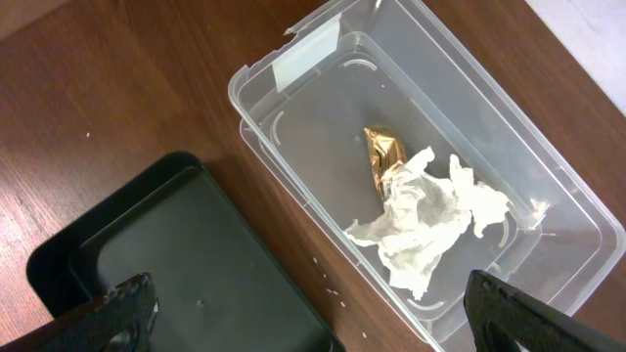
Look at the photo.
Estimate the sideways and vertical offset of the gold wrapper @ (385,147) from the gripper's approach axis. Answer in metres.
right: 0.075, down: 0.046
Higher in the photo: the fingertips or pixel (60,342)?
The fingertips.
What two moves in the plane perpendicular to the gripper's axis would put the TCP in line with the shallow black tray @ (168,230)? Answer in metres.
left: 0.154, down: 0.126
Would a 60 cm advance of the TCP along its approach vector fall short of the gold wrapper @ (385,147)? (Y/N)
N.
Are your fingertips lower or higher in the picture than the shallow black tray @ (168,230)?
Lower.
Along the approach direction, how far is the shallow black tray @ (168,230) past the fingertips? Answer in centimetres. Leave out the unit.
20.6
